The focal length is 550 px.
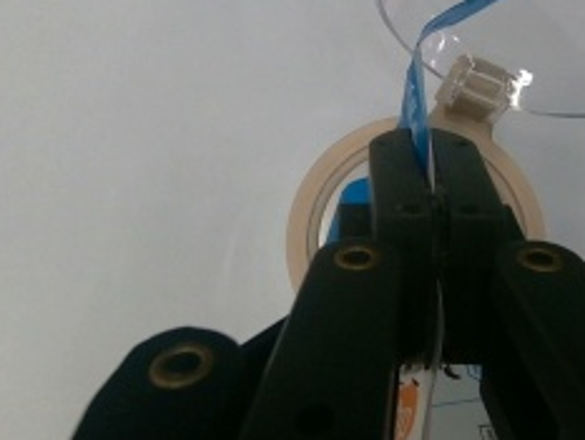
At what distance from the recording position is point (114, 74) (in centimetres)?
27.4

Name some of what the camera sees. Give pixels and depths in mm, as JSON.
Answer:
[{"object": "small beige ribbed cap", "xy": [478, 84], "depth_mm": 154}, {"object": "beige tape roll", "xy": [307, 220], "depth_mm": 166}]

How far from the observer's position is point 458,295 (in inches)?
3.38

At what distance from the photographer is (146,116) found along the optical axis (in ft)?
0.888

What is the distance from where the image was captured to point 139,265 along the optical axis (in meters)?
0.264

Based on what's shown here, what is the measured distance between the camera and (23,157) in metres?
0.274

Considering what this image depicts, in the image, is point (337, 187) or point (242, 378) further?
point (337, 187)

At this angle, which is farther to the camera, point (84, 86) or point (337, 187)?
point (84, 86)

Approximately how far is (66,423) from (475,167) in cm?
22.8

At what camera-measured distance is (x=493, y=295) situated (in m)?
0.075

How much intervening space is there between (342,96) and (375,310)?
208 millimetres

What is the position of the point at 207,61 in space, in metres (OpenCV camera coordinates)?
(-0.040, -0.077, 0.271)

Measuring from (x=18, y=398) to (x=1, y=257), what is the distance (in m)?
0.062

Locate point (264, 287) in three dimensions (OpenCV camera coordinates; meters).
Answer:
(-0.012, 0.031, 0.259)

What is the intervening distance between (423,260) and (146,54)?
22.5cm

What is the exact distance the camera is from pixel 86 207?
0.882 feet

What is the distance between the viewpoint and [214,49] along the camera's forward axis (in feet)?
0.889

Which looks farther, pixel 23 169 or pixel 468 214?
pixel 23 169
